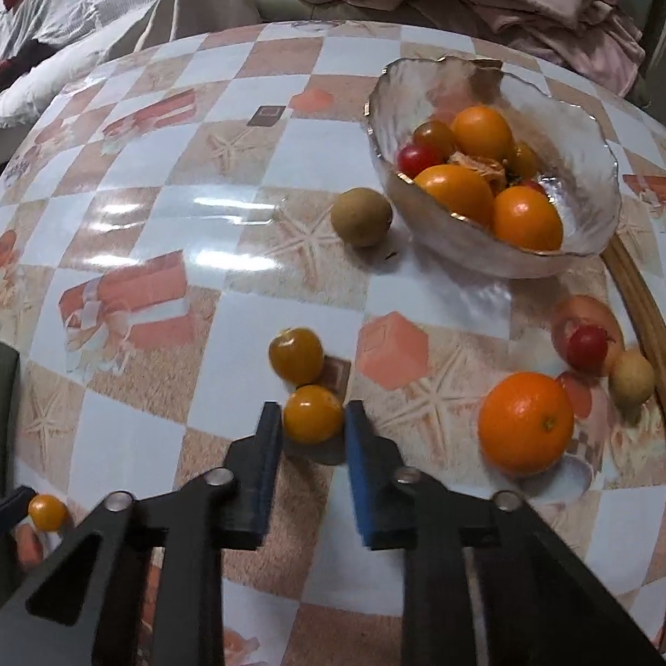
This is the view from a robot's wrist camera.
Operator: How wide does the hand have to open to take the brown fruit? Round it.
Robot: 0.03 m.
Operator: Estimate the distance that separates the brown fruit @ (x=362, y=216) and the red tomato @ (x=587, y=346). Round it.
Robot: 0.11 m.
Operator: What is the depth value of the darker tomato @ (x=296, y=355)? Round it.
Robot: 0.12 m.
